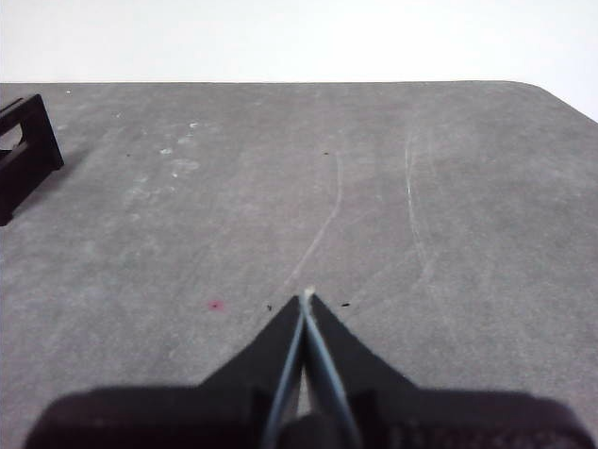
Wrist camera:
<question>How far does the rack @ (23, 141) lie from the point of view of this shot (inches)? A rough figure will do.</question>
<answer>16 inches</answer>
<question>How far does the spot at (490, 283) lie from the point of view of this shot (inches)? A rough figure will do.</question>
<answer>12 inches</answer>
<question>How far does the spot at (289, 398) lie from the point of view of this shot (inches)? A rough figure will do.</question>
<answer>4 inches</answer>
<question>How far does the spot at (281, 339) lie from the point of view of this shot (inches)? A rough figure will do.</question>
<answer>4 inches</answer>
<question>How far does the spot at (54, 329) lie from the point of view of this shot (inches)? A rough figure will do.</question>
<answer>11 inches</answer>
